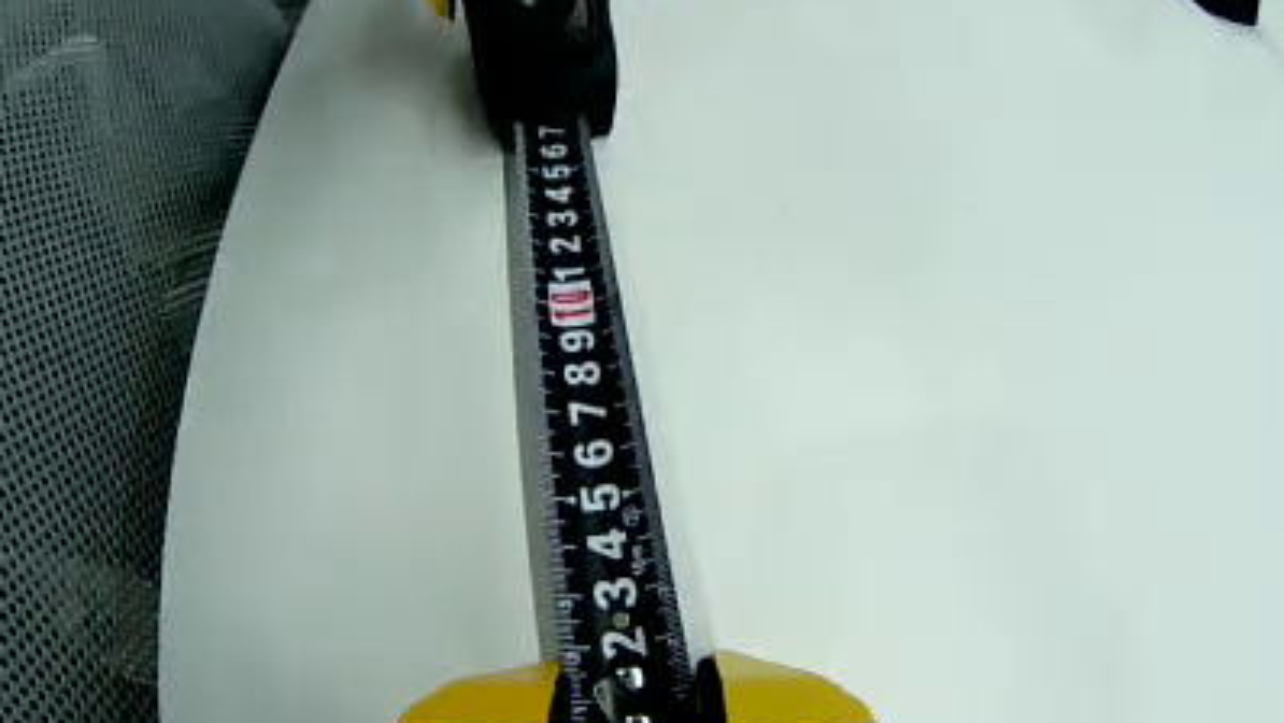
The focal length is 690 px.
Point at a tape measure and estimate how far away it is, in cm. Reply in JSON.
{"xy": [624, 647], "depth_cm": 12.1}
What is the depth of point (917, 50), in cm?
24.5
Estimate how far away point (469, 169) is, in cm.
21.2
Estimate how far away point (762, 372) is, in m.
0.164
